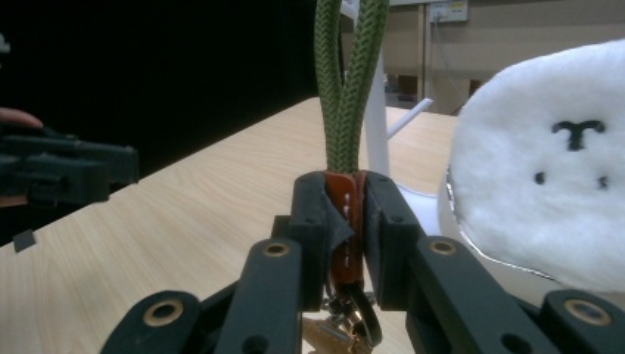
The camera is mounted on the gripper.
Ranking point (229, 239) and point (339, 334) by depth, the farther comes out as point (229, 239).
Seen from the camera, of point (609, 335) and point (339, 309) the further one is point (339, 309).
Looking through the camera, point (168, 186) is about forty-five centimetres away.
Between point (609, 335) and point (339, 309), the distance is six centimetres.
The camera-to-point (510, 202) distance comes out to eighteen centimetres.
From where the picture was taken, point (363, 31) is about eight centimetres away.
